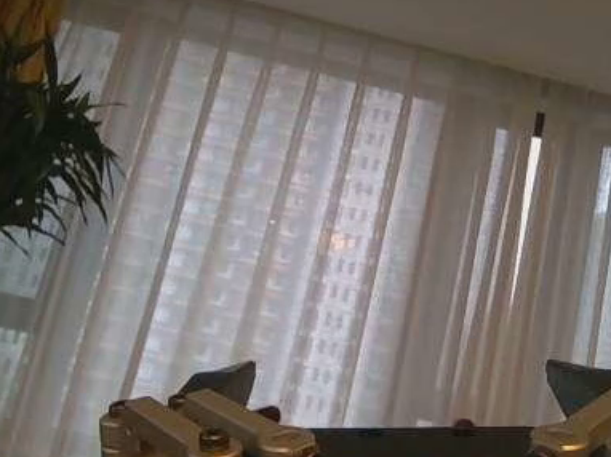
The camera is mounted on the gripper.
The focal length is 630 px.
How far from the camera would you say the spot at pixel (x=195, y=326) is? Round it.
Answer: 2.4 metres
Could you estimate how far the spot at pixel (x=40, y=35) is from the camera? Round it.
Answer: 2.3 metres
Looking at this photo, is the spot at pixel (x=58, y=119) or the spot at pixel (x=106, y=360) farther from where the picture was taken?
Answer: the spot at pixel (x=106, y=360)
Estimate how far from the lens the spot at pixel (x=538, y=90) is. Round it.
Answer: 2.5 metres
What is the distance between the camera and the spot at pixel (x=277, y=63)? Round it.
Answer: 2.5 metres
Can you tell how far the spot at pixel (x=415, y=307) is from the camera? Round it.
Answer: 2.4 metres
